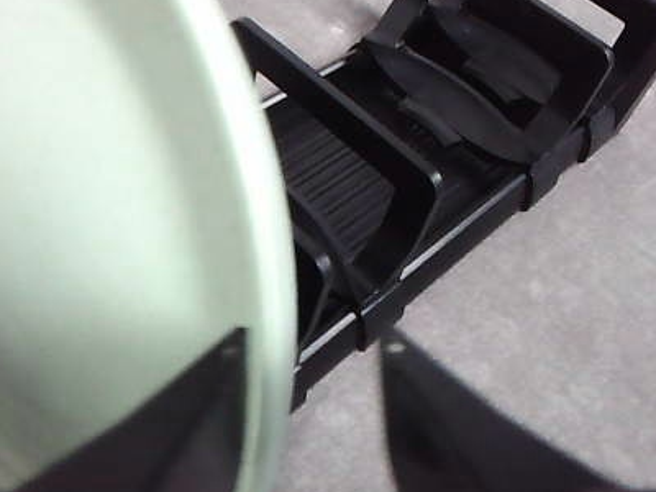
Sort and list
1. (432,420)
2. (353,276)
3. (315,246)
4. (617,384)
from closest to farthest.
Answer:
(432,420) → (315,246) → (353,276) → (617,384)

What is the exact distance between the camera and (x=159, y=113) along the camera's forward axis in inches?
6.33

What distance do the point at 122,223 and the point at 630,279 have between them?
0.246m

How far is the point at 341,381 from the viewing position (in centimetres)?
28.6

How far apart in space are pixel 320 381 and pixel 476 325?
2.77 inches

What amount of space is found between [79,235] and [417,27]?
0.246 metres

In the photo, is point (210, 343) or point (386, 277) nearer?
point (210, 343)

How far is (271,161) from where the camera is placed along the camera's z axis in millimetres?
128

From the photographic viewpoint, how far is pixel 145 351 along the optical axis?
0.173 meters

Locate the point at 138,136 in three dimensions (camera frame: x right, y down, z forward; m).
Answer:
(-0.043, -0.025, 0.167)

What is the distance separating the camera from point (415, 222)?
26.1 cm

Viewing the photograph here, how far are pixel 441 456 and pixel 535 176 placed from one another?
267mm

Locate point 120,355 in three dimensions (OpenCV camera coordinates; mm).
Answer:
(-49, 26, 177)

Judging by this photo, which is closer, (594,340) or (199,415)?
(199,415)

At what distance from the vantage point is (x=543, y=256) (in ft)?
1.102

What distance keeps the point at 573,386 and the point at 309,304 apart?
128 millimetres

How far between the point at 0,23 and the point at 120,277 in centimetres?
6.9

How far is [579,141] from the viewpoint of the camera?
0.361 metres

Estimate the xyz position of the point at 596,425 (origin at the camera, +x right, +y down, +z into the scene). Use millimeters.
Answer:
(102, 68, 291)

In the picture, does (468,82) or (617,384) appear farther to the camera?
(468,82)

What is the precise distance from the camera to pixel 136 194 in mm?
169

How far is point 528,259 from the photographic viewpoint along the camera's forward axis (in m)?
0.334

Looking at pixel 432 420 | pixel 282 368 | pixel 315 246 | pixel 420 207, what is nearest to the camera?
pixel 432 420
